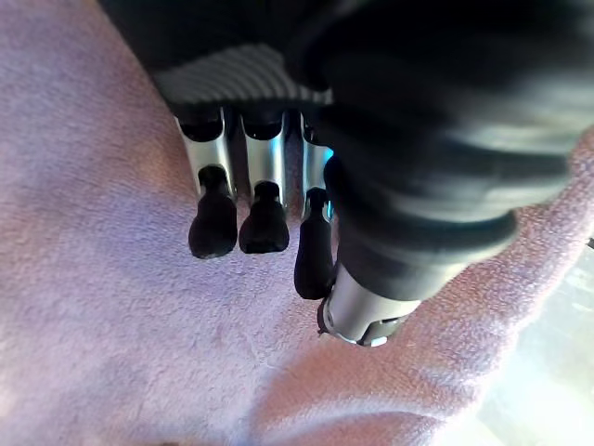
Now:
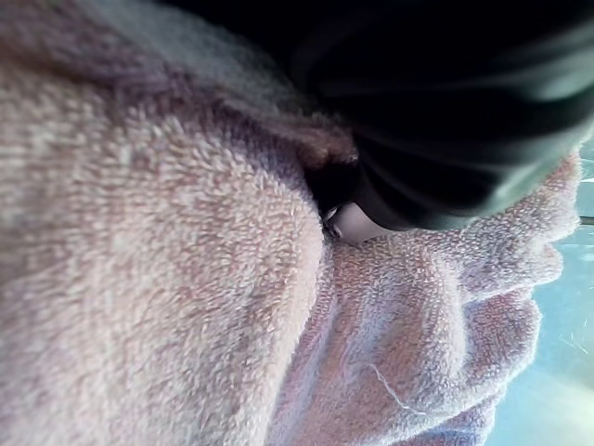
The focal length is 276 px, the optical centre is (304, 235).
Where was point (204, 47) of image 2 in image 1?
out of view
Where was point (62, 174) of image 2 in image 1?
out of view
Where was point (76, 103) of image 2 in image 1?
out of view
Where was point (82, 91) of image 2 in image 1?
out of view
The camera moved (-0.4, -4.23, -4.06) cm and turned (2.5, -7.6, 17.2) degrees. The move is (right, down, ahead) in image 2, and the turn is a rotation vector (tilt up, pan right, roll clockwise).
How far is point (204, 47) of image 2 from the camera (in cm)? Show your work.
Match in image 1: out of view, so can't triangulate
Depth ~ 6.0 cm
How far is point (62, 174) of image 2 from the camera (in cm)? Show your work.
Match in image 1: out of view, so can't triangulate
Depth ~ 6.2 cm
